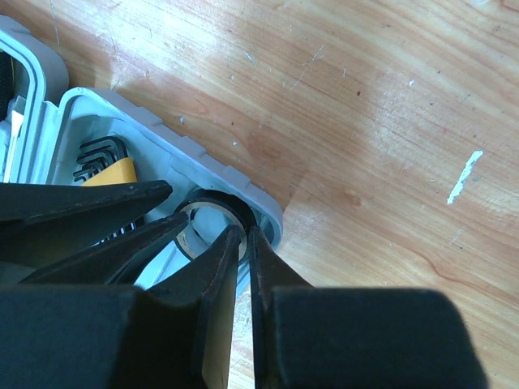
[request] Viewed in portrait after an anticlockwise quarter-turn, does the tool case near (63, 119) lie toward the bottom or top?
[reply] bottom
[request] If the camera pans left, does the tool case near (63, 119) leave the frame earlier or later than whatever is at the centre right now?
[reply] later
